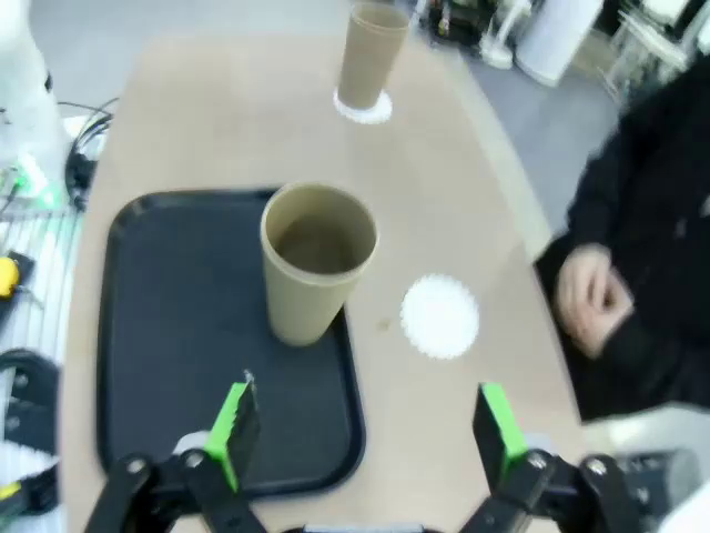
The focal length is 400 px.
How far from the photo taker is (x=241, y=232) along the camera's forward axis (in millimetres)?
452

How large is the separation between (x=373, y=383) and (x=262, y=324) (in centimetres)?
13.1

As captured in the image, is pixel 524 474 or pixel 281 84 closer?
pixel 524 474

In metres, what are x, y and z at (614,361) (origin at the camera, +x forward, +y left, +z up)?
(0.425, -0.315, -0.104)

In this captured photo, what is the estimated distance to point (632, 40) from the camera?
2759 mm

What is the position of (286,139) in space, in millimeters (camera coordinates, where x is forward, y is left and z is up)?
(540, 104, 194)

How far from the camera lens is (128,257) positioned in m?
0.404

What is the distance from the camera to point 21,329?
45.0cm

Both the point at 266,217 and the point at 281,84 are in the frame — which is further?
the point at 281,84

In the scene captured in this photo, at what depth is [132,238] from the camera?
0.416 metres

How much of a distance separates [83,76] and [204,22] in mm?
825

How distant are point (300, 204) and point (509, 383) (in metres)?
0.319

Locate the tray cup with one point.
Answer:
(315, 262)

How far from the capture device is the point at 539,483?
0.080m

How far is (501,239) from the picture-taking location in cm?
54.8

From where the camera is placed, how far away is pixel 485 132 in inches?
80.32

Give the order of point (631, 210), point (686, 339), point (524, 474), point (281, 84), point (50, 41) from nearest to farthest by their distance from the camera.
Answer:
point (524, 474), point (686, 339), point (631, 210), point (281, 84), point (50, 41)

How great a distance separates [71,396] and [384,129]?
0.553 m
